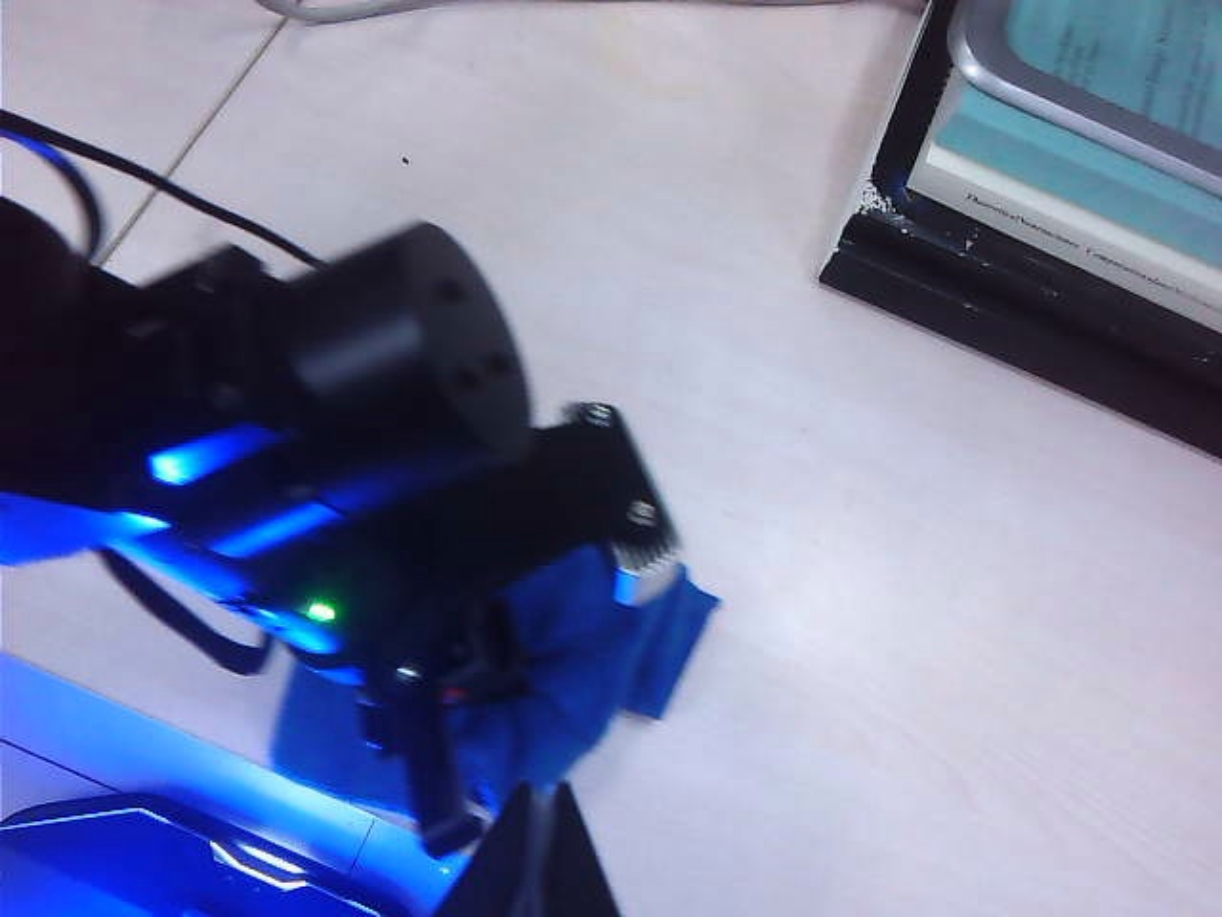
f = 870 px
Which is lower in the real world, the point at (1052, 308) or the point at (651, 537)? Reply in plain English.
Of the point at (1052, 308) and the point at (651, 537), the point at (1052, 308) is lower.
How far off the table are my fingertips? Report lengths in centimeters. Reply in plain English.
The tool tip's height over the table is 29.0 cm.
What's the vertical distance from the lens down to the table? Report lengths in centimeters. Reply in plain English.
The lens's height over the table is 39.3 cm.
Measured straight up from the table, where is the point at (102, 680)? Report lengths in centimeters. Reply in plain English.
Measured up from the table, the point at (102, 680) is at 0.0 cm.
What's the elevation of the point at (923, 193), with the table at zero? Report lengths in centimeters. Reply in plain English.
Relative to the table, the height of the point at (923, 193) is 5.3 cm.
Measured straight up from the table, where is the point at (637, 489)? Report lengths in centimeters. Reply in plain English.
Relative to the table, the height of the point at (637, 489) is 12.9 cm.
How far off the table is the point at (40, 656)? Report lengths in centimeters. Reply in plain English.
The point at (40, 656) is 0.0 cm above the table.
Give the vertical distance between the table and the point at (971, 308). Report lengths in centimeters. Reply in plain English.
Relative to the table, the height of the point at (971, 308) is 2.6 cm.
